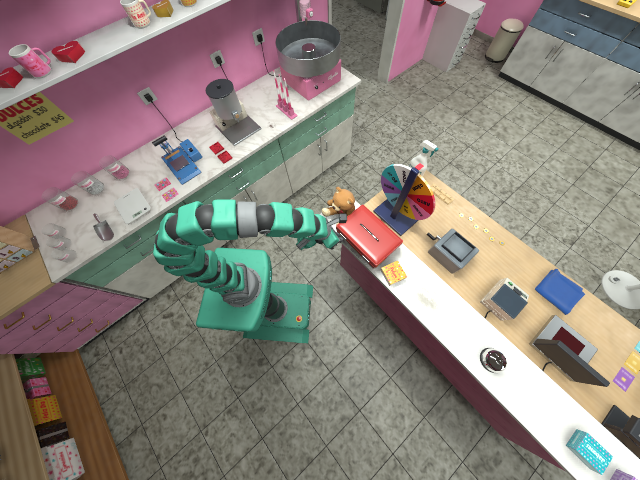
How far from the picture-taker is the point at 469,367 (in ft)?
2.94

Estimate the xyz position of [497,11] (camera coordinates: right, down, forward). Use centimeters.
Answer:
(228.4, -294.0, 311.3)

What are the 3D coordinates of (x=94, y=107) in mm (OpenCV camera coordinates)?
(-1335, -784, 1432)

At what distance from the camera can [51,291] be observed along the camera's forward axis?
4.745 feet

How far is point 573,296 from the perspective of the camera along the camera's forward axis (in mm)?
1183

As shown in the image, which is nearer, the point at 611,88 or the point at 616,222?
the point at 616,222

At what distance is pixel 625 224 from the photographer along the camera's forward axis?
2.25 meters

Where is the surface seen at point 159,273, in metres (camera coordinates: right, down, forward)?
(-1.306, 0.273, 1.969)

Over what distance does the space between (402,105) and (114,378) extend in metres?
4.00

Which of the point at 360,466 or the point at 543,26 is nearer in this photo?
the point at 360,466

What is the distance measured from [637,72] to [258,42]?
3.40 metres

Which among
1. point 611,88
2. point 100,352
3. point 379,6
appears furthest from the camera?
point 379,6

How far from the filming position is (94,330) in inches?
76.06

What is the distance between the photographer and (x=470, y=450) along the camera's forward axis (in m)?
1.68

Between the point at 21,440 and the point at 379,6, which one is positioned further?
the point at 379,6

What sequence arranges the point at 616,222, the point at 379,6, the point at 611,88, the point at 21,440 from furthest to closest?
the point at 379,6 → the point at 611,88 → the point at 616,222 → the point at 21,440

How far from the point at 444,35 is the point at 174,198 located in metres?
3.56

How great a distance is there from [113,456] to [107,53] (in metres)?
2.48

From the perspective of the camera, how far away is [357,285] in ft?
7.08

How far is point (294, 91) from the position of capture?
74.39 inches

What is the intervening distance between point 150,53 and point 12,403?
226.6 centimetres

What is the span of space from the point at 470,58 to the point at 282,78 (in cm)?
293.2

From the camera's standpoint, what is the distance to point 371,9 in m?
3.84
